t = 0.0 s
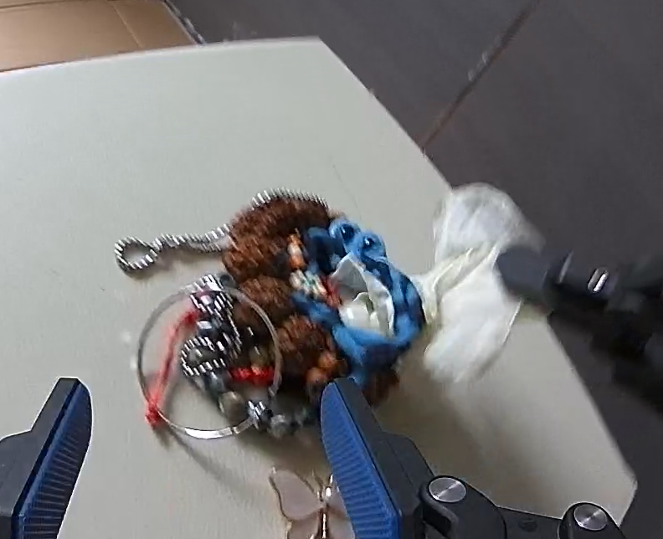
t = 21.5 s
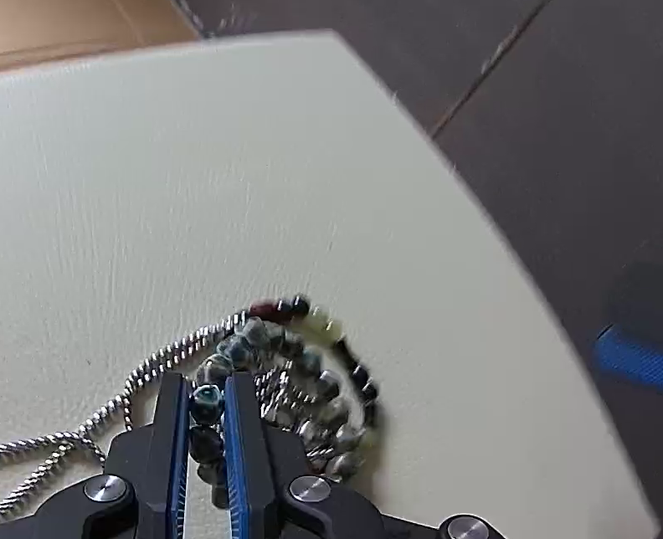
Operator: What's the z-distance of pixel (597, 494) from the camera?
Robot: Roughly 8.6 in
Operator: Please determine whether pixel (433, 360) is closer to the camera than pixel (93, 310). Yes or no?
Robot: No
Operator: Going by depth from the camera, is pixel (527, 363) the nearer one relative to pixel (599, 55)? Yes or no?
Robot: Yes
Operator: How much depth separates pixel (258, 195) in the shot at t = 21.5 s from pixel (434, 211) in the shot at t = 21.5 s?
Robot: Roughly 1.9 in
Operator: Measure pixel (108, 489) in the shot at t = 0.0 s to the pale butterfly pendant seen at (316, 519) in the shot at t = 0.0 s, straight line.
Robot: Roughly 2.8 in
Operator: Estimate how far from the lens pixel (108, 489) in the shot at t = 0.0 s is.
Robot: Roughly 5.5 in
